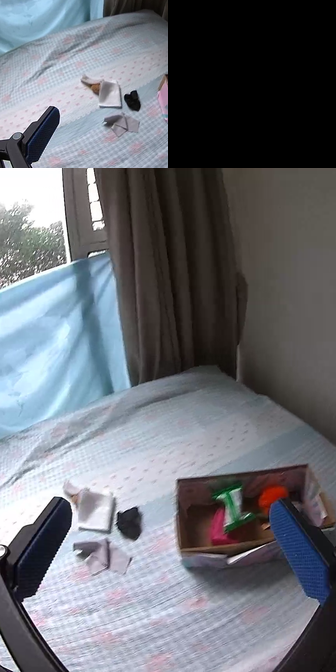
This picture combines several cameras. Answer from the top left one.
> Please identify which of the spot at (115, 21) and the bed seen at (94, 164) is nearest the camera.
bed seen at (94, 164)
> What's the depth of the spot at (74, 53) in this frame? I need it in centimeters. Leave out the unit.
67.7
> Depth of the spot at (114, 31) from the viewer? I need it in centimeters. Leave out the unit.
72.4
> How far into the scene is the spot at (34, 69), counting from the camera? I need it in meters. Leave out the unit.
0.643
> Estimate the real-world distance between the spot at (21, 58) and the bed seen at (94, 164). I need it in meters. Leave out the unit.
0.638
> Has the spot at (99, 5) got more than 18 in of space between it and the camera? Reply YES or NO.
YES
